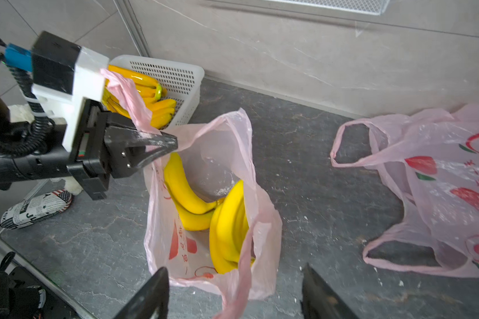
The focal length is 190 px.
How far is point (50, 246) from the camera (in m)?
0.470
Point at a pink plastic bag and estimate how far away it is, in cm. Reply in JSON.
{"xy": [447, 160], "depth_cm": 40.8}
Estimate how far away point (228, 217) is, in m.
0.385
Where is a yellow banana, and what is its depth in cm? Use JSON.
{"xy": [232, 217], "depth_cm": 38.6}
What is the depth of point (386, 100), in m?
0.538
